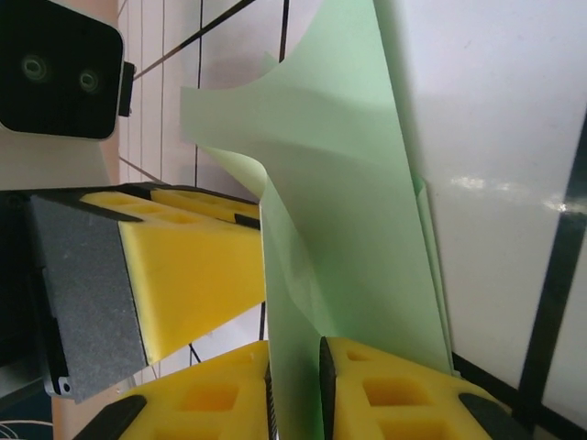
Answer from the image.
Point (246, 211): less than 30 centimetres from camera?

yes

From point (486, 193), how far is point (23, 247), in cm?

12.6 centimetres

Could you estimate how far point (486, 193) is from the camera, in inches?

2.7 inches

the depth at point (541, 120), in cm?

6.0 centimetres

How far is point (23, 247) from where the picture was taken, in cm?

10.9 centimetres

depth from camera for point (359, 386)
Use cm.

6.6 centimetres

